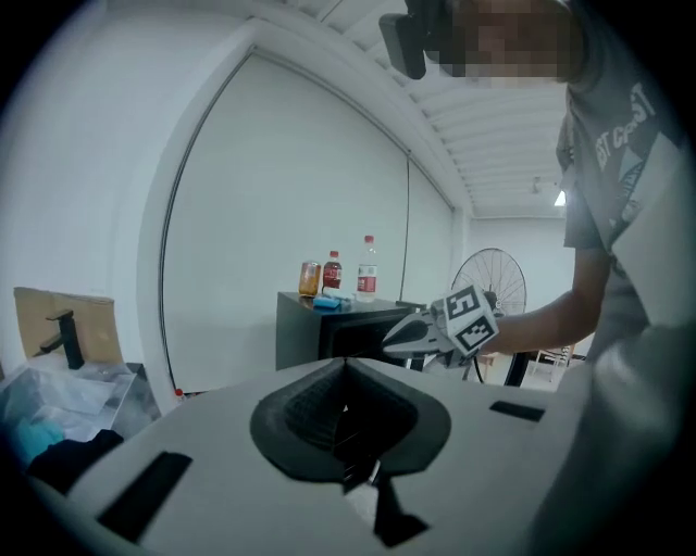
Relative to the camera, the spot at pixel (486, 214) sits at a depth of 283.6 cm.
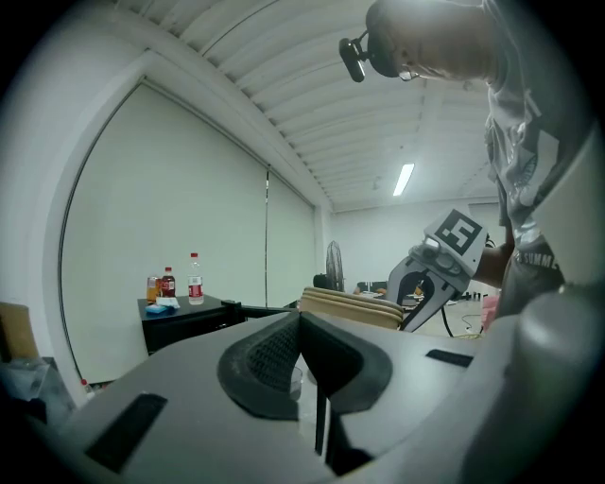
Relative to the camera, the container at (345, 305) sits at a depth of 17.1 cm.
